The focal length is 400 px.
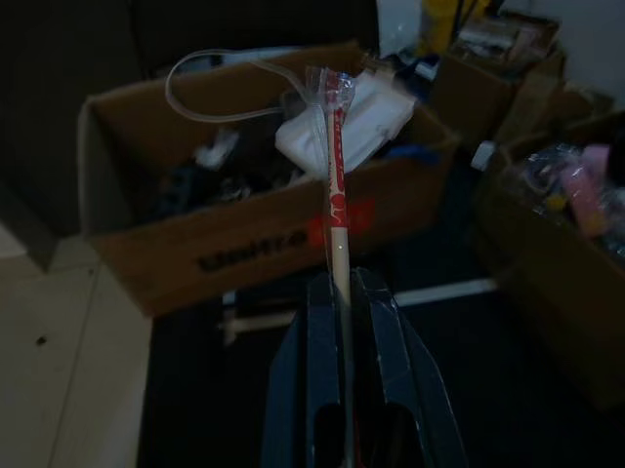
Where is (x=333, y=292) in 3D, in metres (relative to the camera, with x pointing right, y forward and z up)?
(0.004, 0.090, -0.013)

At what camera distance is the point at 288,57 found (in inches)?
25.55

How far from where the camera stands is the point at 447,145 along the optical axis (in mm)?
496

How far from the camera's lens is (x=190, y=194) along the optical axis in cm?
57.0

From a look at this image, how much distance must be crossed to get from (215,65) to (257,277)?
1.176ft

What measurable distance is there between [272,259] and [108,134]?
0.336m

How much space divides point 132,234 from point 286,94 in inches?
11.03

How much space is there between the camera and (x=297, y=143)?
19.92 inches

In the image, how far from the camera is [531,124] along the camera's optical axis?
1011 mm

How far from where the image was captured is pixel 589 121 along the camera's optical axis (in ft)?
2.757

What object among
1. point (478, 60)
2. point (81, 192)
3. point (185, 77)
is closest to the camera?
point (81, 192)

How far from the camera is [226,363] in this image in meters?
0.890

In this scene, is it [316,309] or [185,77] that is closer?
[316,309]

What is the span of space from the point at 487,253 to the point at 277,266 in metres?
0.617

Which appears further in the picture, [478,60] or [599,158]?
[478,60]

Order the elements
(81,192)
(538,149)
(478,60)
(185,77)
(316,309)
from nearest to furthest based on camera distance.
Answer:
(316,309) → (81,192) → (185,77) → (538,149) → (478,60)

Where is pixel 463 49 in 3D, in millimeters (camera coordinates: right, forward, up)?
(424, 1152, 530)

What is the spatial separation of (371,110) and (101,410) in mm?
821

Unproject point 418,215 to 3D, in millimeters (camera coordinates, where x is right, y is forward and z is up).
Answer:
(149, 588, 24)

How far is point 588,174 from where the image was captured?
2.218ft

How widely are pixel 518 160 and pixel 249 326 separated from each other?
69.4 cm

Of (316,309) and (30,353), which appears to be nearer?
(316,309)

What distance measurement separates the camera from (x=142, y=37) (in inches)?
25.49
